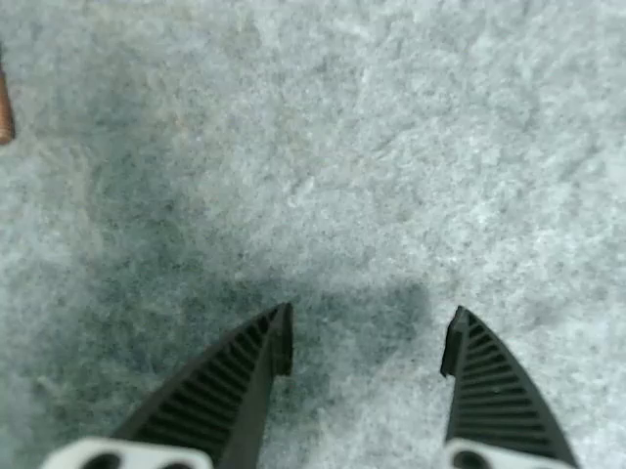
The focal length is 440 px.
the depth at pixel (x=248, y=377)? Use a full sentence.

The distance from the camera to pixel (x=248, y=377) is 3.9 in.

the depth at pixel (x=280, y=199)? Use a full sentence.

The distance from the camera to pixel (x=280, y=199) is 5.7 in.

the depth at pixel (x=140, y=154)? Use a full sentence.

The distance from the camera to pixel (x=140, y=154) is 6.0 in.

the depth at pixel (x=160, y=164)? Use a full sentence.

The distance from the camera to pixel (x=160, y=164) is 5.9 in.

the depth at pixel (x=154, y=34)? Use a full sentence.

The distance from the camera to pixel (x=154, y=34) is 6.3 in.

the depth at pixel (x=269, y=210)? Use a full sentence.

The distance from the camera to pixel (x=269, y=210) is 5.7 in.

